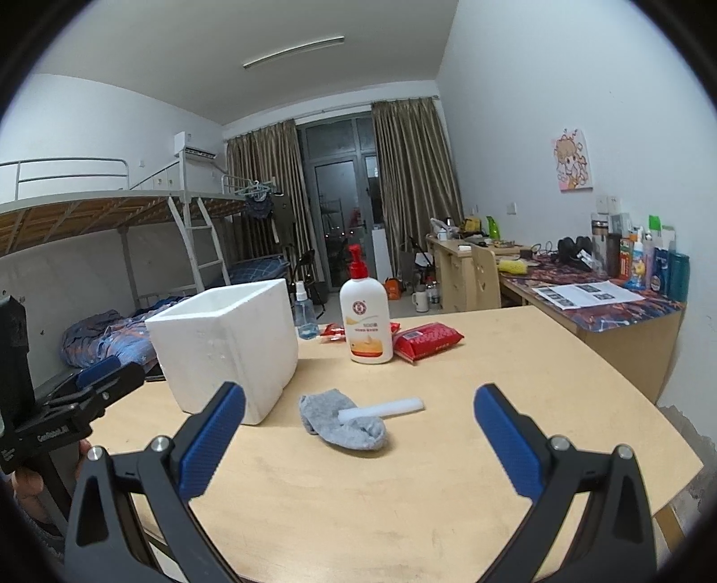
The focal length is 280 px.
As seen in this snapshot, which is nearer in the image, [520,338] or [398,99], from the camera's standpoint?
[520,338]

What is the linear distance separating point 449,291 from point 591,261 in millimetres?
1732

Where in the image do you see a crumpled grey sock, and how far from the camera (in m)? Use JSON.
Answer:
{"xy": [342, 419], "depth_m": 0.312}

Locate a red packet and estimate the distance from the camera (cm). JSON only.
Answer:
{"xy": [427, 341], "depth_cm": 45.1}

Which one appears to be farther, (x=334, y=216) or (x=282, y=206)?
(x=334, y=216)

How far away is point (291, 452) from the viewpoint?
0.28 m

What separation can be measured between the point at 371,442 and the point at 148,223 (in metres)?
3.10

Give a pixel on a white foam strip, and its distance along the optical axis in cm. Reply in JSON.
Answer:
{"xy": [381, 409], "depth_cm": 32.3}

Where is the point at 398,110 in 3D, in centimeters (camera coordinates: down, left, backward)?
(-273.0, -55.6, -313.8)

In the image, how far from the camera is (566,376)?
0.32 metres

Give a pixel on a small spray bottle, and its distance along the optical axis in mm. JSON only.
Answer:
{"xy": [304, 314], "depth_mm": 602}

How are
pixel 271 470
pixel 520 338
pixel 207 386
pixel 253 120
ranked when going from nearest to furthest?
pixel 271 470
pixel 207 386
pixel 520 338
pixel 253 120

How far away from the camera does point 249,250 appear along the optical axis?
3.94 meters

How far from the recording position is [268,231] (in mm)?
3815

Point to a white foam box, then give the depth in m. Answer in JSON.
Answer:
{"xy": [224, 341], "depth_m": 0.288}

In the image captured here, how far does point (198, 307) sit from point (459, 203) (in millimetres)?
3639

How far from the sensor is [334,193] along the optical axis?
3.77 metres

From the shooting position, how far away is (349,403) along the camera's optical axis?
349 mm

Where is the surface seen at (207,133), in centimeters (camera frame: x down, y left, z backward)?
(-258.9, 228.7, -309.1)

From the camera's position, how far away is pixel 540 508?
1.60 inches

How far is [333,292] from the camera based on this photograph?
4154 mm

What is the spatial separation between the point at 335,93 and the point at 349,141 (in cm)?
82.9
